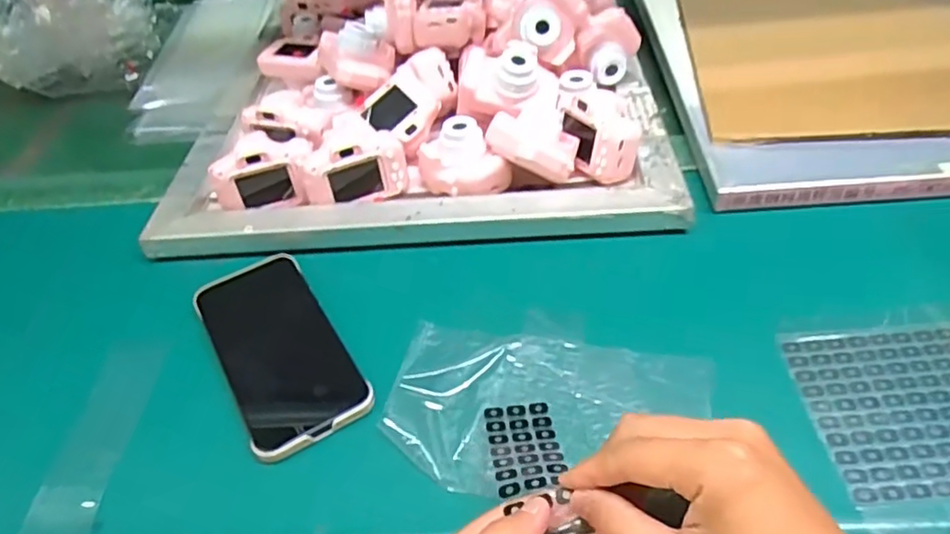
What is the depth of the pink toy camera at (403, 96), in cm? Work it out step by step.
Opposite edges: (443, 51), (374, 129)
True span parallel to the image plane ≈ 9.2 cm
Span in pixels = √((443 - 374)² + (129 - 51)²) = 104 px
Focal length ≈ 640 px
Distance from the camera = focal length · true span / span in pixels = 640 · 9.2 / 104 = 56.6 cm
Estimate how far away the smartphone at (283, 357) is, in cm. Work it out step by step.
Opposite edges: (235, 271), (319, 441)
True span parallel to the image plane ≈ 12.4 cm
Span in pixels = √((319 - 235)² + (441 - 271)²) = 190 px
Distance from the camera = focal length · true span / span in pixels = 640 · 12.4 / 190 = 41.8 cm
